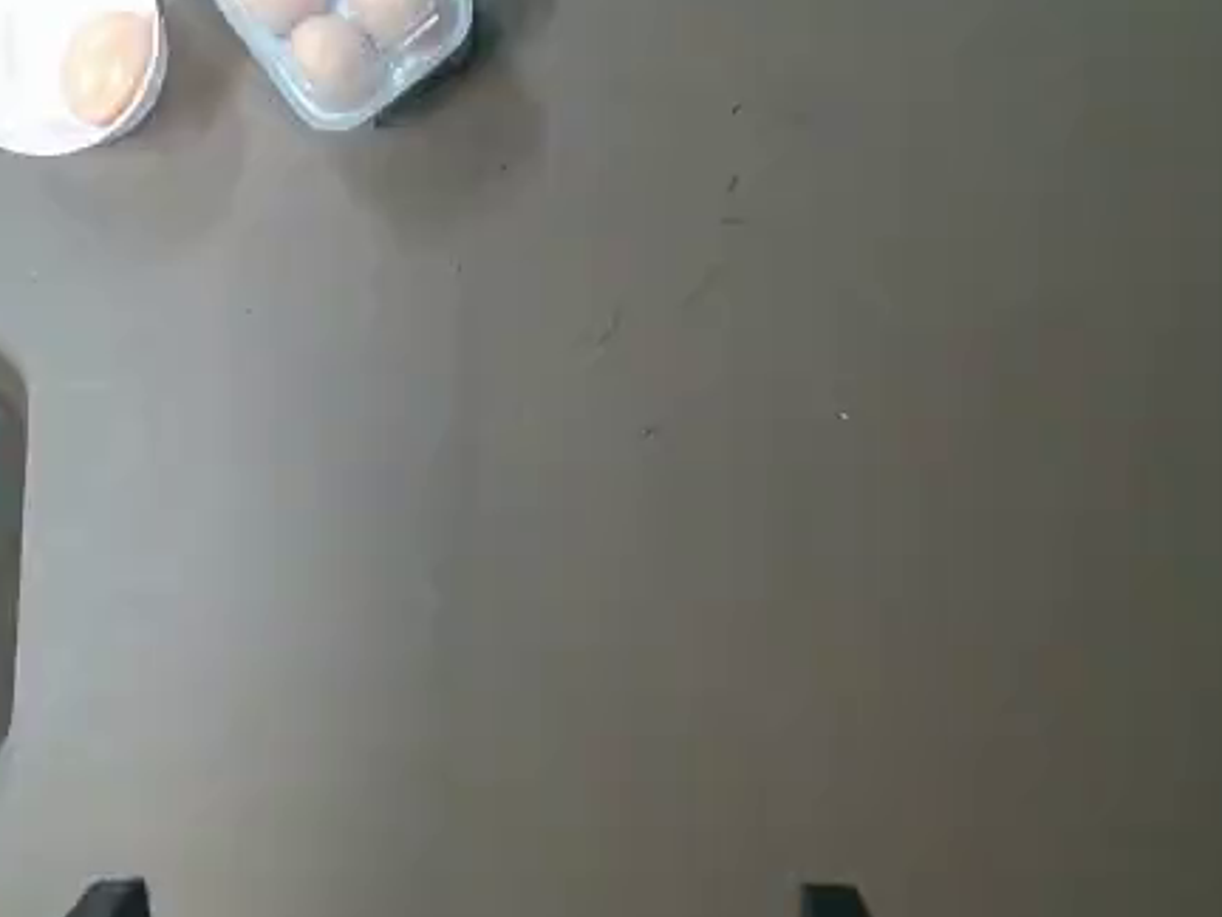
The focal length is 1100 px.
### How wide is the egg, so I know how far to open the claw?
42 mm

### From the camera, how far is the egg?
531 mm

